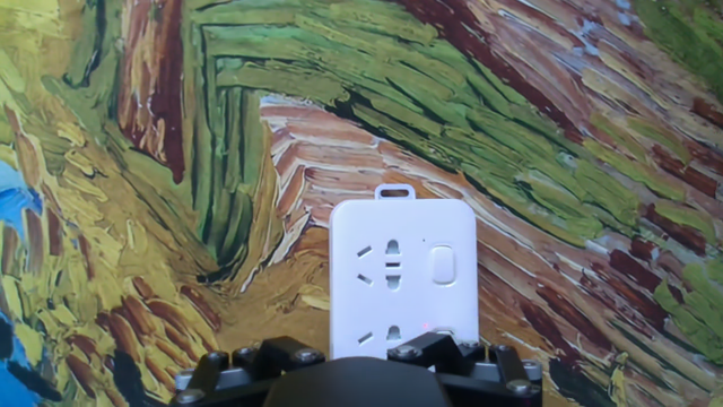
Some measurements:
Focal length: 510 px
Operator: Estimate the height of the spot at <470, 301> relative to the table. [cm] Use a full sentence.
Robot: Measured up from the table, the spot at <470, 301> is at 2.9 centimeters.
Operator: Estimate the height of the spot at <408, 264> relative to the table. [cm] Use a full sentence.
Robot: Measured up from the table, the spot at <408, 264> is at 2.9 centimeters.
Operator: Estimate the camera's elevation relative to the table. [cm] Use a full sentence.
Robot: The camera is 27.3 centimeters above the table.
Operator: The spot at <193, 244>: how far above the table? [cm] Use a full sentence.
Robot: Measured up from the table, the spot at <193, 244> is at 0.0 centimeters.
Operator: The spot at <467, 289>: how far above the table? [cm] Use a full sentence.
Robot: The spot at <467, 289> is 2.9 centimeters above the table.
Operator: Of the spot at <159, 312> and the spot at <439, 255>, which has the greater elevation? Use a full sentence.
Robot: Of the spot at <159, 312> and the spot at <439, 255>, the spot at <439, 255> is higher.
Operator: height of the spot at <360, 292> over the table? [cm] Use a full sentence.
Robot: The spot at <360, 292> is 3.0 centimeters above the table.
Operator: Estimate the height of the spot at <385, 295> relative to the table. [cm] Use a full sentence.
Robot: Relative to the table, the height of the spot at <385, 295> is 3.0 centimeters.
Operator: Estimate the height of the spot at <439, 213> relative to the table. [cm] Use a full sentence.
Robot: Relative to the table, the height of the spot at <439, 213> is 2.9 centimeters.
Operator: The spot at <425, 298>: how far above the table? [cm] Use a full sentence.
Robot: The spot at <425, 298> is 3.0 centimeters above the table.
